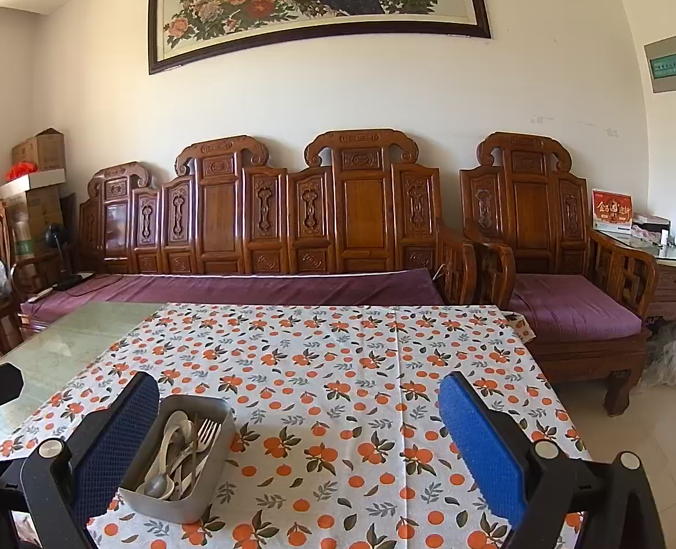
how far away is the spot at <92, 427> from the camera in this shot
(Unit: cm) Close to 7.1 cm.
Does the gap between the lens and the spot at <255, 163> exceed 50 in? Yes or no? Yes
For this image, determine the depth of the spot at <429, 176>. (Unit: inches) Around 58.7 in.
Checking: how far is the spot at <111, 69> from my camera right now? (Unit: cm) Roughly 151.2 cm from the viewpoint.
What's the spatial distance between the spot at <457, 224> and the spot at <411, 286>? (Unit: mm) Close to 466 mm.
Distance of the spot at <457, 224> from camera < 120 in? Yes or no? Yes
